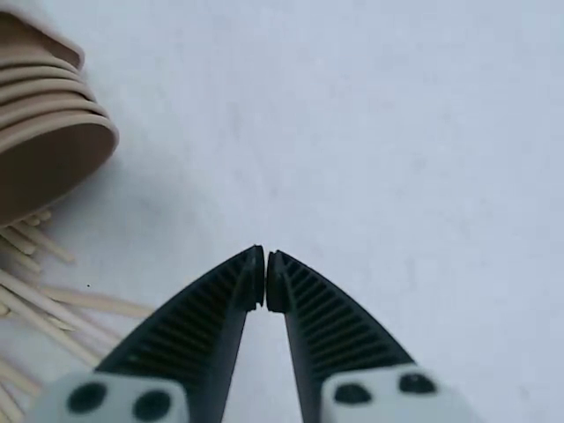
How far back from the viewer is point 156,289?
0.21 metres

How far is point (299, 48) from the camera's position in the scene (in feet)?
0.63

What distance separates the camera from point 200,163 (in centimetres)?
20.0

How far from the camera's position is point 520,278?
210mm

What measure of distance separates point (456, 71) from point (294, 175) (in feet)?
0.30

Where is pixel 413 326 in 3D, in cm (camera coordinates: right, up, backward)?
(7.3, -6.5, -21.4)

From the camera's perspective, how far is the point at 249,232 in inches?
8.05

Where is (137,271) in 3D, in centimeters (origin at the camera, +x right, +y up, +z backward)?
(-7.3, -3.5, -21.0)

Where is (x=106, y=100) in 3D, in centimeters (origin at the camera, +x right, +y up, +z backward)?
(-8.3, 5.1, -19.6)

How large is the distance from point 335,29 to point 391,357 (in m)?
0.16

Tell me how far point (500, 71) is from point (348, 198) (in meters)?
0.10

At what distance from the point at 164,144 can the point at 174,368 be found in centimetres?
13.5

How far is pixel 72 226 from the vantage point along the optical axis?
0.21 m

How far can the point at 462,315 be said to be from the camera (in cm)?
21.3

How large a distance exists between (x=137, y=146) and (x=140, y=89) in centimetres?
2.8

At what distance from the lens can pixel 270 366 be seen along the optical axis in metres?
0.22

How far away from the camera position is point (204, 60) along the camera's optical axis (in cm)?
19.3

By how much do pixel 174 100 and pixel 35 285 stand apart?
12.2 centimetres
